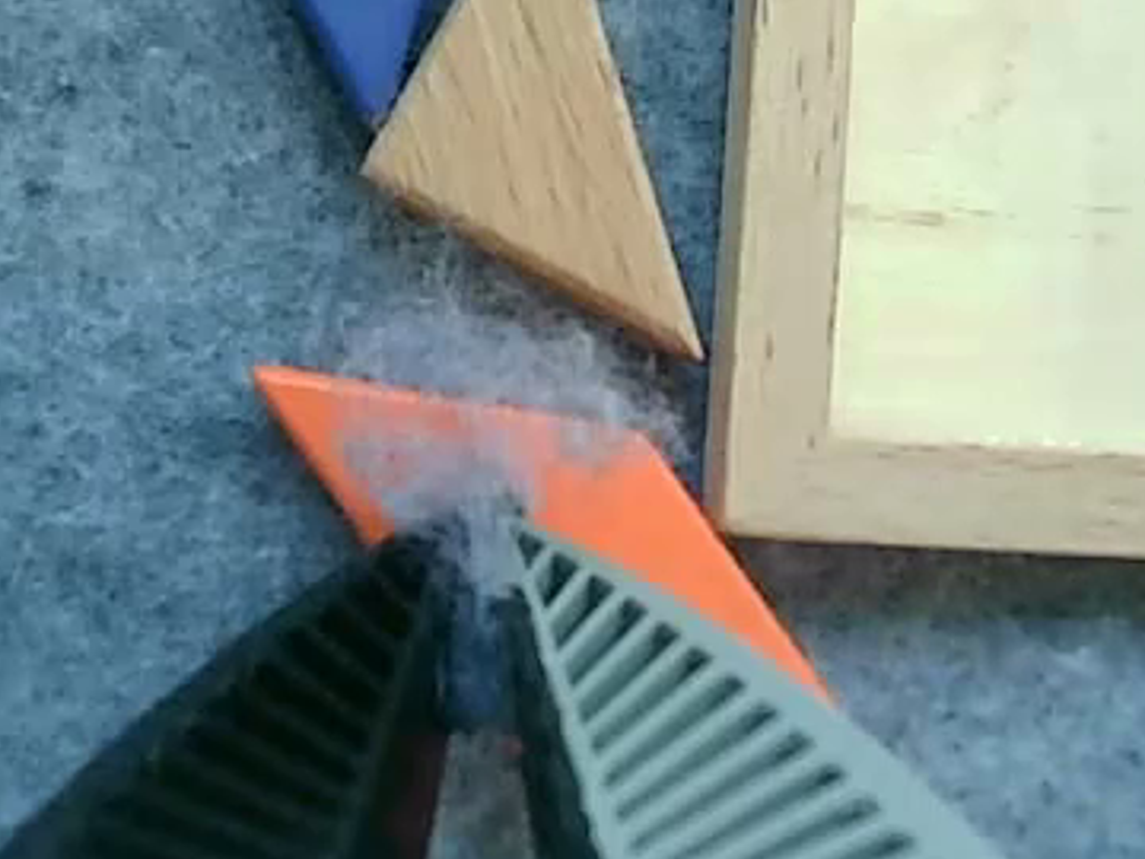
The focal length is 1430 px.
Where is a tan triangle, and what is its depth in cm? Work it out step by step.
Location: (513, 144)
Endpoints: (373, 181), (625, 103)
Size in pixels = √((625 - 373)² + (181 - 103)²) = 264 px
Physical size ≈ 2.3 cm
Depth = focal length × physical size / size in pixels = 1430 × 2.3 / 264 = 12.5 cm
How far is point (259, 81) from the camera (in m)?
0.131
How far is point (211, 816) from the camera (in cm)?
8.9
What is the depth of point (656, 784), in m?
0.090
